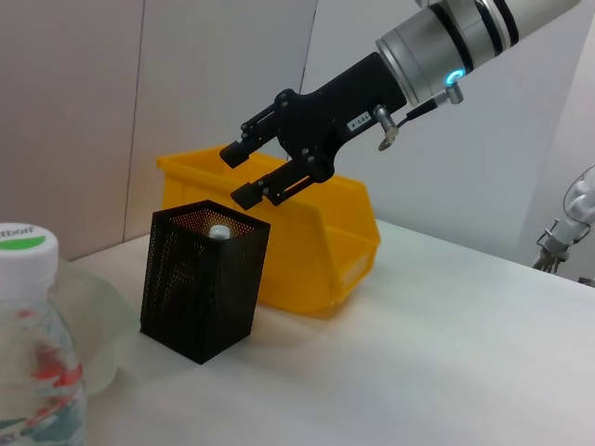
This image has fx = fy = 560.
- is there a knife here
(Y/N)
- N.
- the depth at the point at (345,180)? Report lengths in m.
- 0.636 metres.
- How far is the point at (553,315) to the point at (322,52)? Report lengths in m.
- 0.536 metres.
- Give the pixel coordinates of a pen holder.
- (205,278)
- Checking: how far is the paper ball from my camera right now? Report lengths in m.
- The camera can't see the paper ball from here.
